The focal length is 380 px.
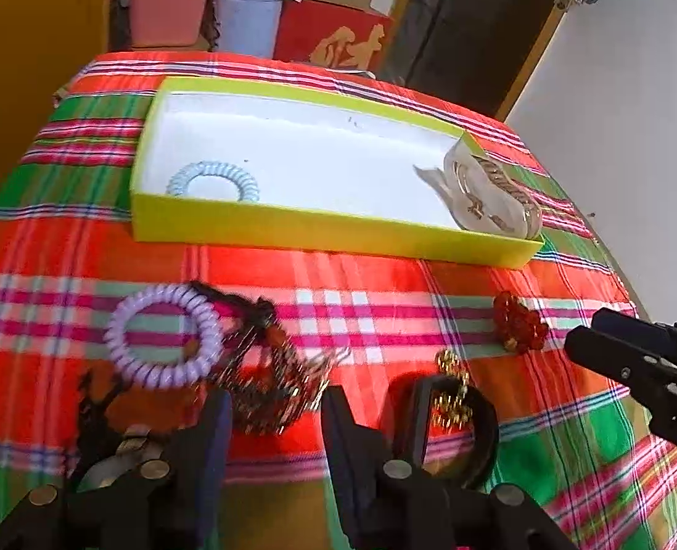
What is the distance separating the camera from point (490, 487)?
0.159m

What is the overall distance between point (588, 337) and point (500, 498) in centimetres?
12.4

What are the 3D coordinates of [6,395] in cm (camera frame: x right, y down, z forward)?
(-13.6, 4.9, 10.6)

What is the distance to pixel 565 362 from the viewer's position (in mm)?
237

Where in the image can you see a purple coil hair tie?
(161, 332)

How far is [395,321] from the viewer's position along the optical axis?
0.204 meters

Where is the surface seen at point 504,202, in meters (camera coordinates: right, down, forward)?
(0.124, -0.054, 0.258)

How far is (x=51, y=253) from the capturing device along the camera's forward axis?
15.4 cm

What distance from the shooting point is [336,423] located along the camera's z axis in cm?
9.6

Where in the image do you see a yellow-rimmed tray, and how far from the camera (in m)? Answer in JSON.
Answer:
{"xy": [333, 227], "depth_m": 0.201}

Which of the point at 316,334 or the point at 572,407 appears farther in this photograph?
the point at 572,407

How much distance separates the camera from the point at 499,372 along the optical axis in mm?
208

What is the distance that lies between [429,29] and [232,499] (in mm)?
2019

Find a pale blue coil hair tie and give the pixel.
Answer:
[213, 182]

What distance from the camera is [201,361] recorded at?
14.2cm

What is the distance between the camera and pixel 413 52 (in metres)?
1.664

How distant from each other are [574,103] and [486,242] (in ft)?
6.274

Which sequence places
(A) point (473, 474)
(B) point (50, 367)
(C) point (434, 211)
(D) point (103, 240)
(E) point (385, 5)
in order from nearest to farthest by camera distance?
(B) point (50, 367)
(A) point (473, 474)
(D) point (103, 240)
(C) point (434, 211)
(E) point (385, 5)

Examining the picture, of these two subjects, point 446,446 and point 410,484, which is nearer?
point 410,484

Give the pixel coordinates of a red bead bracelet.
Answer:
[518, 326]

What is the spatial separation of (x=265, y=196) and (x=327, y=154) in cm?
7.9
